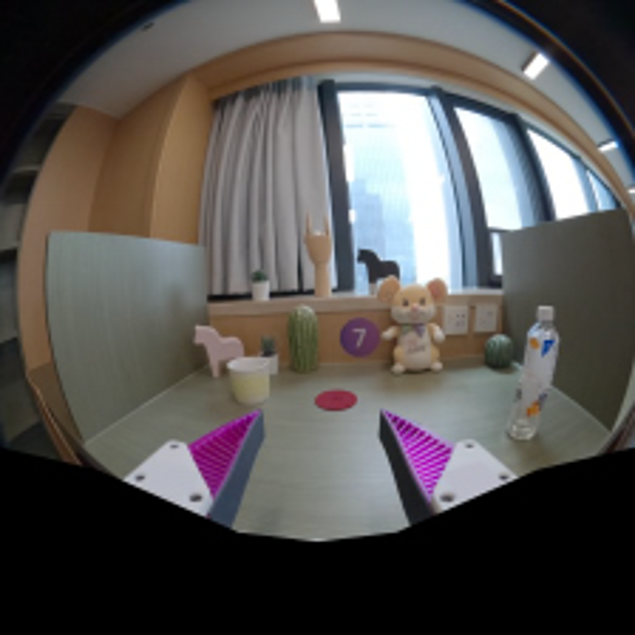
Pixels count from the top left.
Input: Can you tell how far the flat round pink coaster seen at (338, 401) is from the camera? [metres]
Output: 0.502
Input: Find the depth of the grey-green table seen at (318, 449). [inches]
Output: 13.7
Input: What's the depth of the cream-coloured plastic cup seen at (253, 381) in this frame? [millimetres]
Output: 489
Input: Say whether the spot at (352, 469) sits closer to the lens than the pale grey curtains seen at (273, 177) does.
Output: yep
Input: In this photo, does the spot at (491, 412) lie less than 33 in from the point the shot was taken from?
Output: yep
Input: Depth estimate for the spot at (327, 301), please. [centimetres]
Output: 72.9
